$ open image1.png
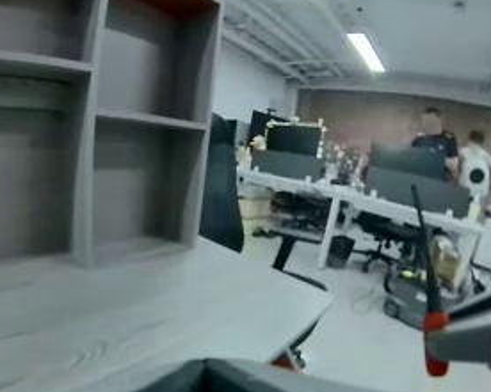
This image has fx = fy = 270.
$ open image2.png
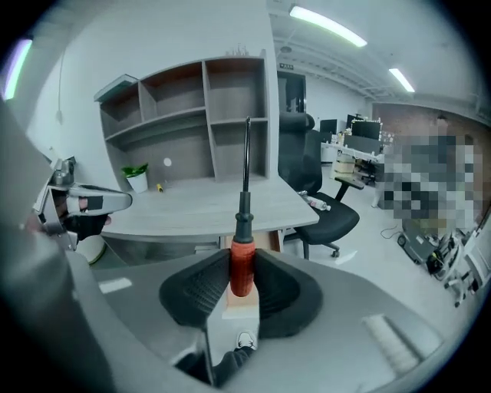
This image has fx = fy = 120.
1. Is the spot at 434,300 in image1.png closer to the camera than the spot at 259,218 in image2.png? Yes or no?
Yes
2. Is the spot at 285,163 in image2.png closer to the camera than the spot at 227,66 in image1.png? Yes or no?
Yes
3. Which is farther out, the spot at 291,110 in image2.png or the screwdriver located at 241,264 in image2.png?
spot at 291,110 in image2.png
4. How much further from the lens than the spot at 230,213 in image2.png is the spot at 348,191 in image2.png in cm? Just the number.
143.5
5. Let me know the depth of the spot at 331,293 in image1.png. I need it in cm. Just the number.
205.7
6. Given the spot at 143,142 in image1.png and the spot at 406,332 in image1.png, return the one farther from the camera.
spot at 406,332 in image1.png
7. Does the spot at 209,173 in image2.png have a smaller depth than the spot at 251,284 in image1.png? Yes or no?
No
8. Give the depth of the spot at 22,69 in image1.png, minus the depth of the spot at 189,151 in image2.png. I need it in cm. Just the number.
-29.1
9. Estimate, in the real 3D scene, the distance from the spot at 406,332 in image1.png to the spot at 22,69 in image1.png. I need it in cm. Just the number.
224.9
